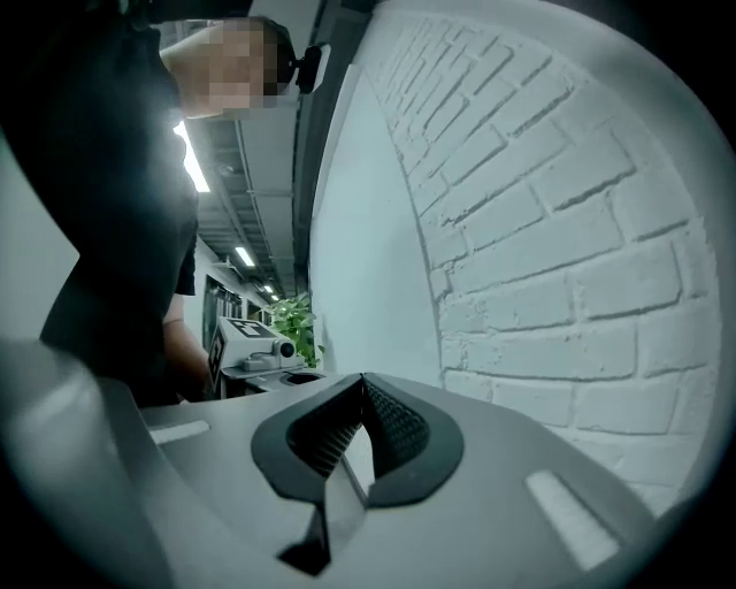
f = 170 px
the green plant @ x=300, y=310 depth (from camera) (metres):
1.46
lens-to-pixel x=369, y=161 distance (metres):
0.60
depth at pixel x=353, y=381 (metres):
0.10
